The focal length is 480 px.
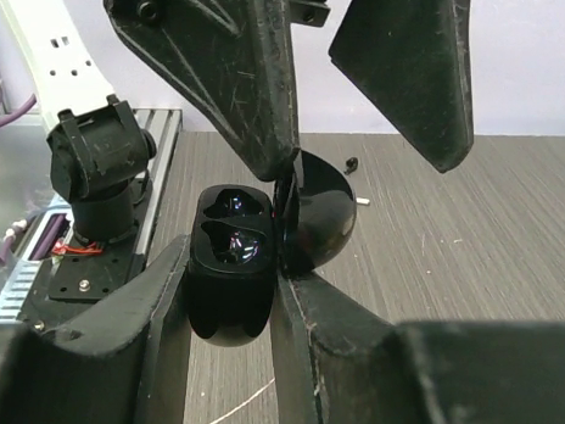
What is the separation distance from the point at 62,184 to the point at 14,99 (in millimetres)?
396

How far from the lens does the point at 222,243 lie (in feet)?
0.378

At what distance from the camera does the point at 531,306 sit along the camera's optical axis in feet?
1.545

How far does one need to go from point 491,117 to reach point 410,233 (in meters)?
0.354

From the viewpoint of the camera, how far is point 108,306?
0.088 meters

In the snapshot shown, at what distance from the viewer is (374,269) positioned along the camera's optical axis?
49.6 centimetres

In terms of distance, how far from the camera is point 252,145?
119 millimetres

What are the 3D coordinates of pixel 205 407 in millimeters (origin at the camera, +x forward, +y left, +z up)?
(366, 59, -148)

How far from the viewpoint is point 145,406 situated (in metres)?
0.070

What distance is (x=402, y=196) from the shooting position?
23.71 inches

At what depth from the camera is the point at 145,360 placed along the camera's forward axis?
0.070 meters

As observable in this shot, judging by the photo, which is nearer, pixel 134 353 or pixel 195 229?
pixel 134 353

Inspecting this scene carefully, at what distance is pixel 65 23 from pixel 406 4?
34.8 centimetres

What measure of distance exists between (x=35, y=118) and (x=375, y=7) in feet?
2.202

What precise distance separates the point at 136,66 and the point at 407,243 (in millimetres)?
473

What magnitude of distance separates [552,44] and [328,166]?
750mm

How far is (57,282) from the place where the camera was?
0.441 metres

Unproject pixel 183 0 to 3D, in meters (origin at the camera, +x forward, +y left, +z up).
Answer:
(0.130, 0.028, 0.060)

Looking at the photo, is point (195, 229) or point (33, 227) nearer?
point (195, 229)

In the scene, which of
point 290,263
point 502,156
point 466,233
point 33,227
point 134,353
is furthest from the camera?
point 502,156

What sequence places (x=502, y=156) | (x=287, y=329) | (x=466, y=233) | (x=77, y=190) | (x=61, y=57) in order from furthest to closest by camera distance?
(x=502, y=156) > (x=466, y=233) > (x=77, y=190) > (x=61, y=57) > (x=287, y=329)

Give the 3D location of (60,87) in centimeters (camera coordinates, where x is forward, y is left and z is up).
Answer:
(39.4, 19.3, 10.8)

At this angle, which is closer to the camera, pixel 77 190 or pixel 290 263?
pixel 290 263
